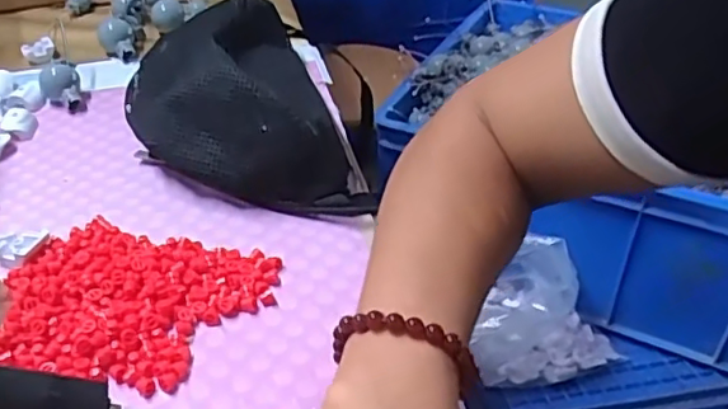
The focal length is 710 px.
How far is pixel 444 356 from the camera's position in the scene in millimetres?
290

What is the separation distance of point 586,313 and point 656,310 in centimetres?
8.0

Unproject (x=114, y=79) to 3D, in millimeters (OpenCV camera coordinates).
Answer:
(-262, -132, 721)

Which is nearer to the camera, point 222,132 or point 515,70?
point 515,70

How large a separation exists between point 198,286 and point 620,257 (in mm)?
605

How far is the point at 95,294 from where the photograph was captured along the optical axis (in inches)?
17.22

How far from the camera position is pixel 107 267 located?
1.479ft

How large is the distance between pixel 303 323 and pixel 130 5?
20.76 inches

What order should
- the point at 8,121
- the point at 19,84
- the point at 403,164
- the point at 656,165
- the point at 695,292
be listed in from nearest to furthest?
the point at 656,165
the point at 403,164
the point at 8,121
the point at 19,84
the point at 695,292

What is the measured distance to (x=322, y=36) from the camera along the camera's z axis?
1.469 metres

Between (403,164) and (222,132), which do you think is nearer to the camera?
(403,164)

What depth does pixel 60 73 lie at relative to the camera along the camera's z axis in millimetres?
650

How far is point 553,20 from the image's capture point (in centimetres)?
118.0

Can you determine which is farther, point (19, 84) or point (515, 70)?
point (19, 84)

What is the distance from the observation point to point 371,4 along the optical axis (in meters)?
1.555

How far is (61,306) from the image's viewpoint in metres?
0.429

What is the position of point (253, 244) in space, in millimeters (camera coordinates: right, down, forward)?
(-78, 28, 492)

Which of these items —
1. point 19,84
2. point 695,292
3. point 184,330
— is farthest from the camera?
point 695,292

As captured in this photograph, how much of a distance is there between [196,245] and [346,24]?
1.113m

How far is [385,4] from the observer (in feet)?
5.136

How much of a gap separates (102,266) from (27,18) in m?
0.535

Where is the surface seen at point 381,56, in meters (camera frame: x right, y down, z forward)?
(0.034, -0.311, 1.513)

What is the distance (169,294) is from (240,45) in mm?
233
